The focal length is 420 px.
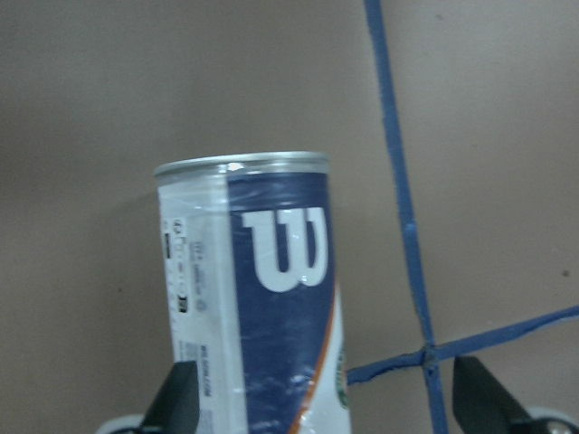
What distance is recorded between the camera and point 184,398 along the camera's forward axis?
0.128m

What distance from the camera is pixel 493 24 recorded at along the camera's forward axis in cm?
26.0

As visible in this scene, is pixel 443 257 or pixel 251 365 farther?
pixel 443 257

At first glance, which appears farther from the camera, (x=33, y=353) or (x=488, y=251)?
(x=488, y=251)

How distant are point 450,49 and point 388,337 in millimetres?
177

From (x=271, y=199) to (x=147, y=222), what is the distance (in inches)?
3.71

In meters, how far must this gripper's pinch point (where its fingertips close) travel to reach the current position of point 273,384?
0.020

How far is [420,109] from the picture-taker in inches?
9.81

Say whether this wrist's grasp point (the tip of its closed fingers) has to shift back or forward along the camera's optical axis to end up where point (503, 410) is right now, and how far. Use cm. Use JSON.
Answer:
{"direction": "back", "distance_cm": 4.8}

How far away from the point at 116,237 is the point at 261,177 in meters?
0.103

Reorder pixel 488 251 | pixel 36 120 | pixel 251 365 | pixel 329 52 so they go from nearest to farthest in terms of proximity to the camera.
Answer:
pixel 251 365 < pixel 36 120 < pixel 329 52 < pixel 488 251

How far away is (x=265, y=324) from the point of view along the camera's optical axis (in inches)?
5.90

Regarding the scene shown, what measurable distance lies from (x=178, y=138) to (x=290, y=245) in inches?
3.98

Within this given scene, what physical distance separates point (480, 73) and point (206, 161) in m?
0.196

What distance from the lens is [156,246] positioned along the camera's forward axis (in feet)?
0.706

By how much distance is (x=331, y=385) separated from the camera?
163 mm

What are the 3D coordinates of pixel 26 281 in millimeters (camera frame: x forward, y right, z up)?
(201, -130, -33)

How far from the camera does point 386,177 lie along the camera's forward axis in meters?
0.245

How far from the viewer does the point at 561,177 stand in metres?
0.273

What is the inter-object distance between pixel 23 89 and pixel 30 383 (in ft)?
0.467

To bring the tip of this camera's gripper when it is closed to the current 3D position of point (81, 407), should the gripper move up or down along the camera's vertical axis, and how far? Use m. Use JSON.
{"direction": "down", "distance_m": 0.036}

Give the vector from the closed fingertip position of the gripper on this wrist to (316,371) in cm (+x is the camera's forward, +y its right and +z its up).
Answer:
(-0.1, -0.3, 0.0)

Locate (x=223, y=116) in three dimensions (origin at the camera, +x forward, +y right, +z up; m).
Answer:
(0.222, -0.038, 0.052)

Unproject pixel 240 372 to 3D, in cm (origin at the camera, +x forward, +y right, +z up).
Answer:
(14.9, -2.0, -5.7)

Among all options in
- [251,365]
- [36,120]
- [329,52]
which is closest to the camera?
[251,365]

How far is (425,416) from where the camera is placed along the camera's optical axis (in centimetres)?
25.2

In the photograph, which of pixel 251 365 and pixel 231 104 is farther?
pixel 231 104
